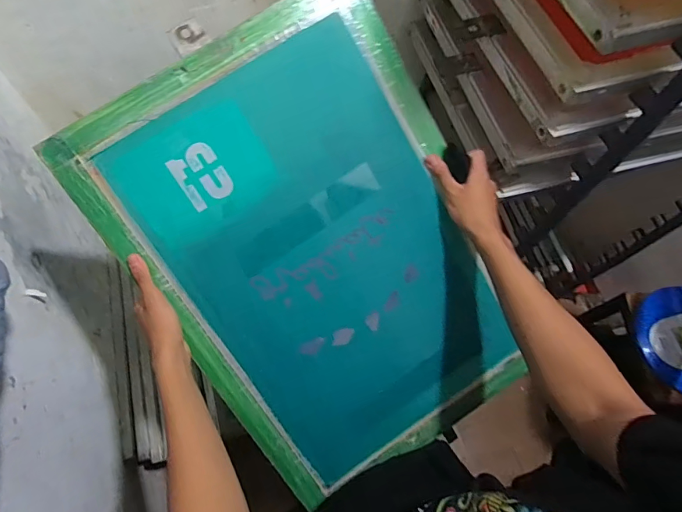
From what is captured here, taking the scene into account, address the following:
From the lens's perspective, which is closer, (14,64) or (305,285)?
(305,285)

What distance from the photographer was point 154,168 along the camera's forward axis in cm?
49.8

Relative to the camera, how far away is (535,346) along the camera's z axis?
0.501 metres

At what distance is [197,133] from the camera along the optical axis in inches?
19.74

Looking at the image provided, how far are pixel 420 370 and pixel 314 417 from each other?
176 millimetres

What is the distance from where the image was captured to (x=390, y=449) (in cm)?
66.3

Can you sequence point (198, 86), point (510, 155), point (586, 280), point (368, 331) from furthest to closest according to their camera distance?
1. point (586, 280)
2. point (510, 155)
3. point (368, 331)
4. point (198, 86)

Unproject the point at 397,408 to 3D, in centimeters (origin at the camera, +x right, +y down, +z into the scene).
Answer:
(8.4, 23.4, 65.8)

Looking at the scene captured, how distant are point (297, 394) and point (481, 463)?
112.2cm

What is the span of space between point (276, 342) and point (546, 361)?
0.338 m

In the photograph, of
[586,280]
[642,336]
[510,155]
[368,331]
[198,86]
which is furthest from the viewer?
[586,280]

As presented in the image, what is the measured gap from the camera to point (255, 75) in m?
0.501

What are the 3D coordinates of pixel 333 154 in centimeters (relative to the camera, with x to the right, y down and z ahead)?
(-1.2, -14.1, 55.8)

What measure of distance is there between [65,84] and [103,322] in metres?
0.571

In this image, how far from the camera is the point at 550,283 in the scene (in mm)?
1664

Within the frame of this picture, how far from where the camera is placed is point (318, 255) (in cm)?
57.7

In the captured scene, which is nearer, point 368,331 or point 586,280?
point 368,331

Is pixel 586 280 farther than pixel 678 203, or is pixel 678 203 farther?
pixel 586 280

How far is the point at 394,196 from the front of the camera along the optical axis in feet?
1.939

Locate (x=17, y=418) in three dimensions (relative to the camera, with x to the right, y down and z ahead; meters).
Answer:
(-0.494, 0.247, 0.591)

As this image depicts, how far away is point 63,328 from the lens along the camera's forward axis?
0.783m

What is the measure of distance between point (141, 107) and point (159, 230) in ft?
0.516

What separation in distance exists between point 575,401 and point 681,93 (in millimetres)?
413
